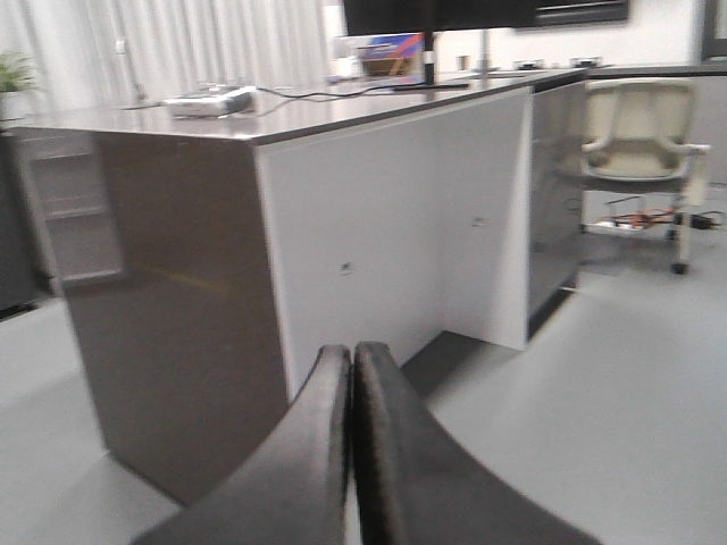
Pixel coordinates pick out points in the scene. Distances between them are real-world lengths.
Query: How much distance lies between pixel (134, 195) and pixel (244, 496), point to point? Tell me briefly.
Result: Around 1.092 metres, point to point.
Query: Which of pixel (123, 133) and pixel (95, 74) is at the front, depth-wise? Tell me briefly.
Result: That's pixel (123, 133).
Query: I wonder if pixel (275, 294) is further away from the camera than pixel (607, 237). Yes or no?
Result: No
